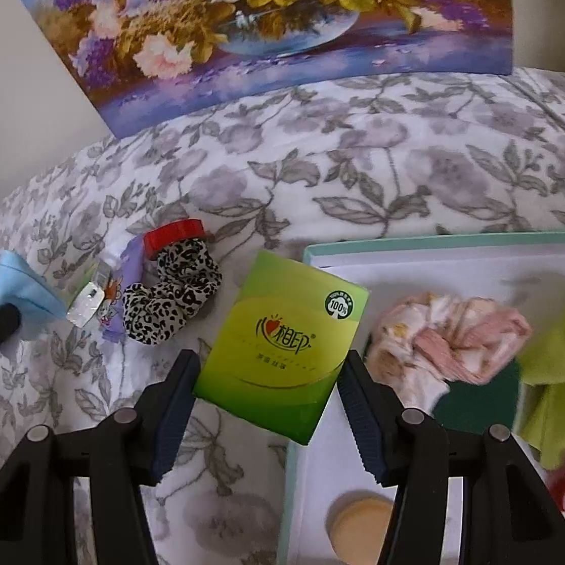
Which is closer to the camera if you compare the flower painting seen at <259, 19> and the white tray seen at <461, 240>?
Pretty sure it's the white tray.
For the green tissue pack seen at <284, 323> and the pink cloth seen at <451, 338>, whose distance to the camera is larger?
The pink cloth, I'd say.
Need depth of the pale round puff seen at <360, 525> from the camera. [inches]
I'd estimate 5.4 in.
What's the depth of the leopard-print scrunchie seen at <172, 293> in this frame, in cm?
Estimated at 23.1 cm.
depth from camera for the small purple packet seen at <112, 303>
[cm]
Close to 24.2 cm.
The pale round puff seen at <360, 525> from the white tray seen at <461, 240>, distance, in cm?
roughly 19.3 cm
